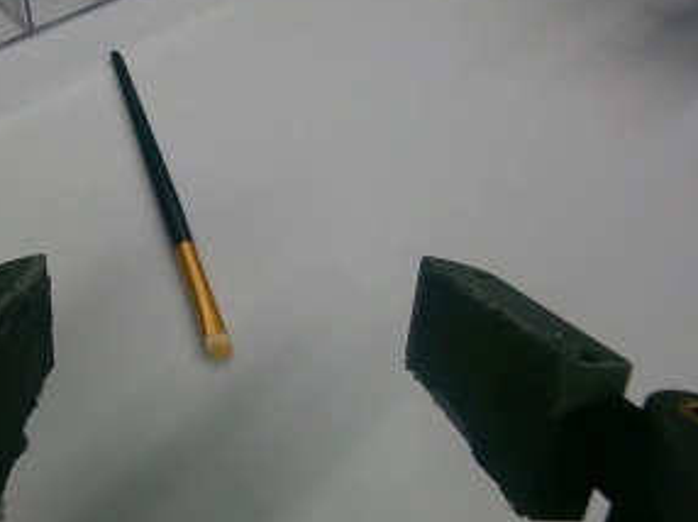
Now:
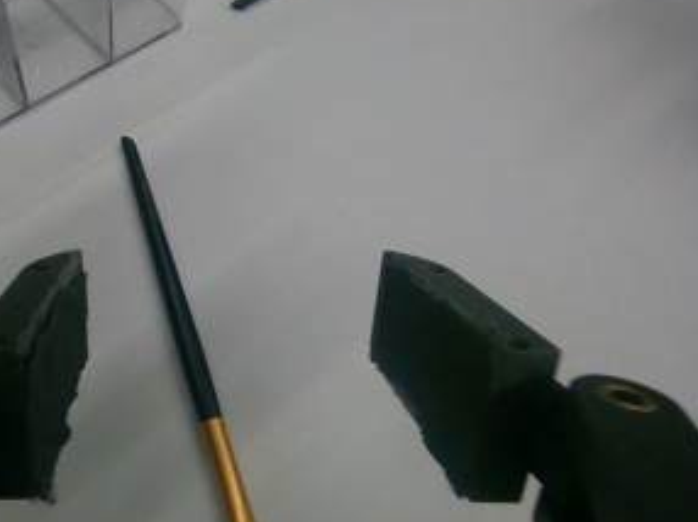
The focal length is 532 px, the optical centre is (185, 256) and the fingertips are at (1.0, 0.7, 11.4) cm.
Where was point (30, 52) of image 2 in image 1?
out of view
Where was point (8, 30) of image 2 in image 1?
out of view
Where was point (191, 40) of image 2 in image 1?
out of view
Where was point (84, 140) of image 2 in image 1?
[78, 57]
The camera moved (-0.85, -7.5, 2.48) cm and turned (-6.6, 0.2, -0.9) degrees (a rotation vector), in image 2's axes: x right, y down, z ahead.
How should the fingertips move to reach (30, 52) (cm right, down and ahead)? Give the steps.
In image 1: out of view, so can't triangulate
Depth ≈ 18.7 cm
Right of the camera = (x - centre x) · depth / focal length = (30 - 185) · 18.7 / 532 = -5.4 cm
Down from the camera = (y - centre y) · depth / focal length = (52 - 256) · 18.7 / 532 = -7.2 cm
Offset = (right, down, depth) - fingertips = (-5.4, -7.2, 18.7) - (1.0, 0.7, 11.4) = (-6.4, -7.9, 7.3) cm
If I closed now, would that point be between the fingertips? no
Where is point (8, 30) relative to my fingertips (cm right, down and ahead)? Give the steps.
In image 1: out of view, so can't triangulate
Depth ≈ 17.3 cm
Right of the camera = (x - centre x) · depth / focal length = (8 - 185) · 17.3 / 532 = -5.8 cm
Down from the camera = (y - centre y) · depth / focal length = (30 - 256) · 17.3 / 532 = -7.3 cm
Offset = (right, down, depth) - fingertips = (-5.8, -7.3, 17.3) - (1.0, 0.7, 11.4) = (-6.8, -8.0, 5.9) cm
If I closed now, would that point be between the fingertips? no
